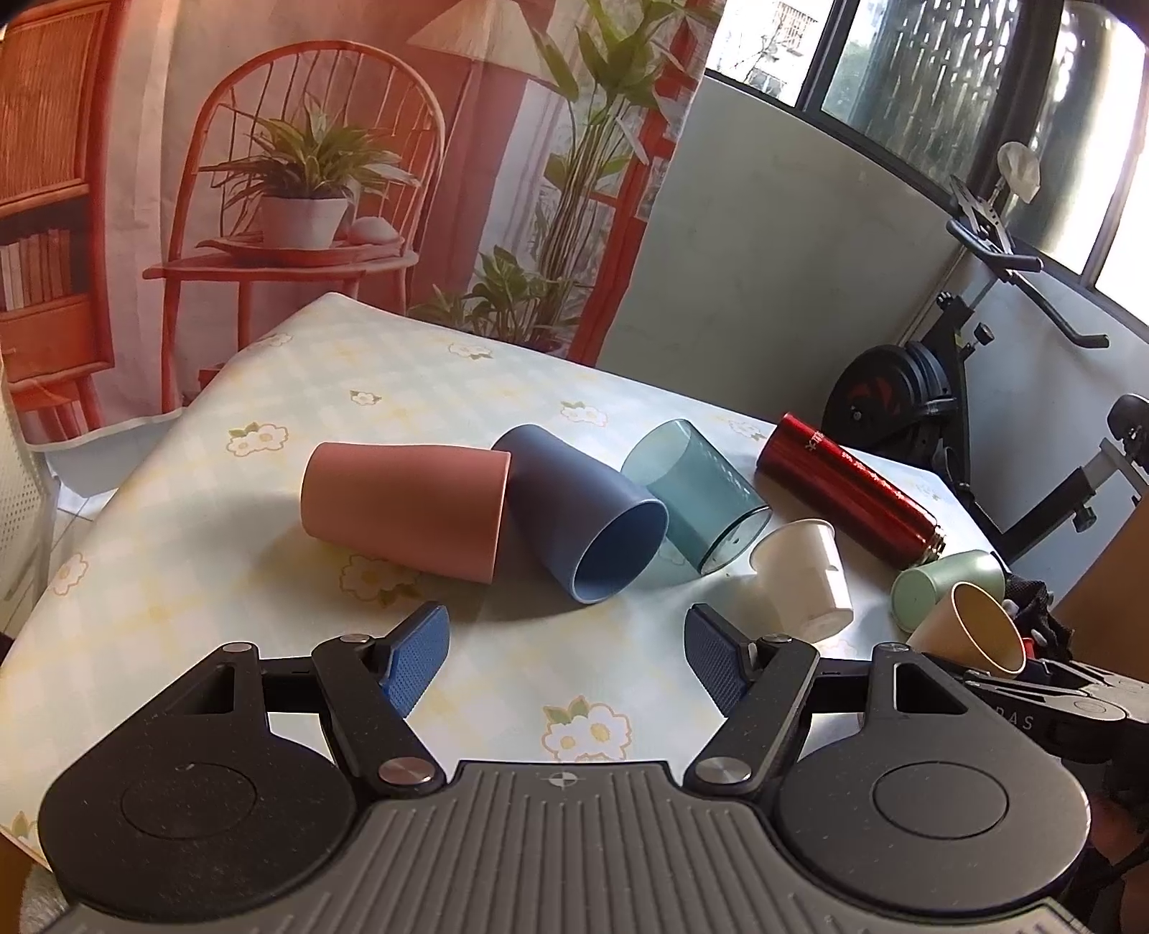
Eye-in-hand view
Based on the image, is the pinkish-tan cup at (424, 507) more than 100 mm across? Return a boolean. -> false
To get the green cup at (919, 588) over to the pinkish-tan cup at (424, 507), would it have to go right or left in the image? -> left
